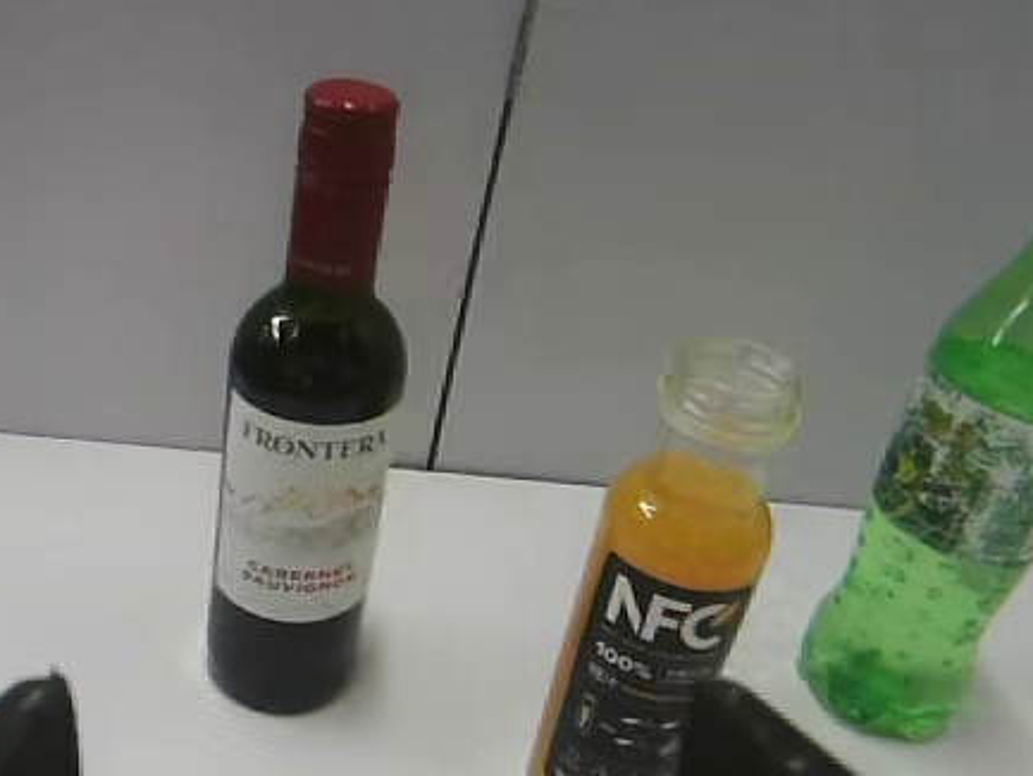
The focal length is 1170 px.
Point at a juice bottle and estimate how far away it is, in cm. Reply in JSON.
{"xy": [681, 538], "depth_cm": 35.4}
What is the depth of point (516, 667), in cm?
49.1
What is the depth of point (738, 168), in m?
0.536
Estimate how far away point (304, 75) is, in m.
0.514
